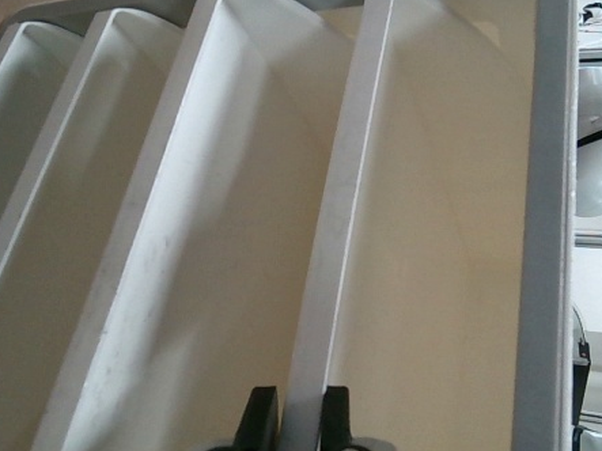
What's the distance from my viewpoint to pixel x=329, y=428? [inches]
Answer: 5.3 inches
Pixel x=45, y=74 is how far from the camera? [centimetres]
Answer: 29.6 centimetres
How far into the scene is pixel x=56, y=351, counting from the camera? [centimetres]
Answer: 22.1 centimetres
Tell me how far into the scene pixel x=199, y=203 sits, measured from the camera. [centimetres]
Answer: 21.5 centimetres
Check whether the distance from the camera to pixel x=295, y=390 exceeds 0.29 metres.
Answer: no
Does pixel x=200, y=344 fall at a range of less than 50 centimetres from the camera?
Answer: yes
